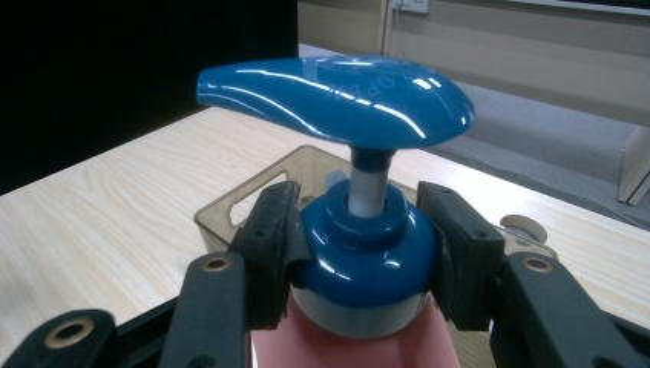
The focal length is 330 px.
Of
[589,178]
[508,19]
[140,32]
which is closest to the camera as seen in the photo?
[140,32]

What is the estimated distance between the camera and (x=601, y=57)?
116.3cm

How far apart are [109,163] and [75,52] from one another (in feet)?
1.606

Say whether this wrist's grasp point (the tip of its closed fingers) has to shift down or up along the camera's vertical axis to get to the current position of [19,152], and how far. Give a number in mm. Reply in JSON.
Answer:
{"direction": "up", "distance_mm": 74}

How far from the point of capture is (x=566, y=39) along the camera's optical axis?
46.91 inches

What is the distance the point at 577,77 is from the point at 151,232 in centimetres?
149.2

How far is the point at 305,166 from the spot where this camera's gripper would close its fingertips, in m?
0.273

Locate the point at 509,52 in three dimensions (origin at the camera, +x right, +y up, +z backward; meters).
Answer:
(0.736, 0.520, -1.314)

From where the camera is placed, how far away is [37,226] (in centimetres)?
38.6

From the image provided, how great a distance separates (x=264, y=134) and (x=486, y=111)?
176.2cm

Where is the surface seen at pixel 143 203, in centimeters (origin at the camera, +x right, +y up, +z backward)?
(-22.7, -2.4, -41.6)

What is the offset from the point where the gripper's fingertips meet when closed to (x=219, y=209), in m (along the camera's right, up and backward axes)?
(-0.105, -0.017, -0.195)

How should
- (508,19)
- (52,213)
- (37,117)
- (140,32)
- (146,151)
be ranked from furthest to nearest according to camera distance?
(508,19) → (140,32) → (37,117) → (146,151) → (52,213)

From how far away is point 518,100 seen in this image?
2.031 meters

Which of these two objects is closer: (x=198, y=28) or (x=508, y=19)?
(x=198, y=28)

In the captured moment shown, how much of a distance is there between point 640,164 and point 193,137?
1632mm

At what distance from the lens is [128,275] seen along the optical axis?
33.3cm

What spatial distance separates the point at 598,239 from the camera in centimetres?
36.4

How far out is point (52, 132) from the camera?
77.3 centimetres

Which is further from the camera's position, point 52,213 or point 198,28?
point 198,28

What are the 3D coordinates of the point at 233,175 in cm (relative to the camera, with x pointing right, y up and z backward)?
(-12.5, 1.1, -46.0)

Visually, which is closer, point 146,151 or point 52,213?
point 52,213

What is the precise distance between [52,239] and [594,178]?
1836mm

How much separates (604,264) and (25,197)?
0.681 meters

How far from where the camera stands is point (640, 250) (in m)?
0.353

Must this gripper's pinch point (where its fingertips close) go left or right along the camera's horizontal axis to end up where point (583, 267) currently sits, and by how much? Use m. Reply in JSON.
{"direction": "right", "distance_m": 0.254}

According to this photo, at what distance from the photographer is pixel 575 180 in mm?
1441
